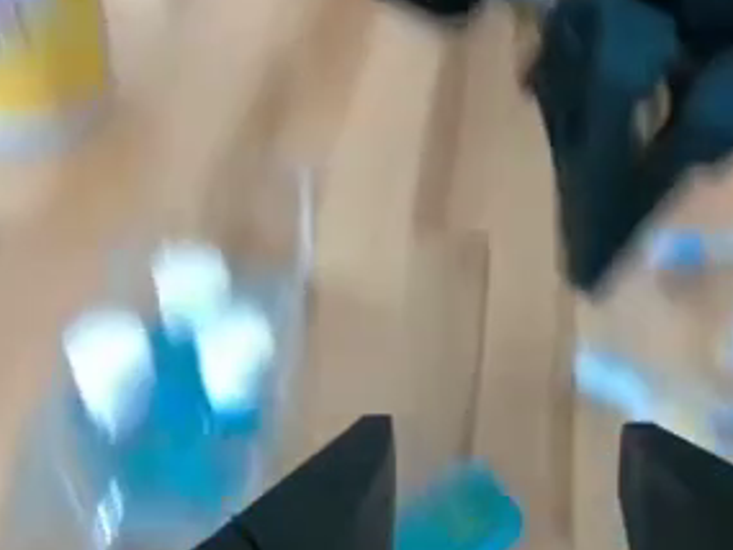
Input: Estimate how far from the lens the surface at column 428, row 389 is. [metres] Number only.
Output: 0.358
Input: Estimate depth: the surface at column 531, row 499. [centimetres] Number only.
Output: 32.5
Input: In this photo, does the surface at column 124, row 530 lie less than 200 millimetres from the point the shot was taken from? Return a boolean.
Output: False
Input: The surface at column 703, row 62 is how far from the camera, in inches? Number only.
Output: 8.9
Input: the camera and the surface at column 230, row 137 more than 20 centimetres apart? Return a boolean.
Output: True
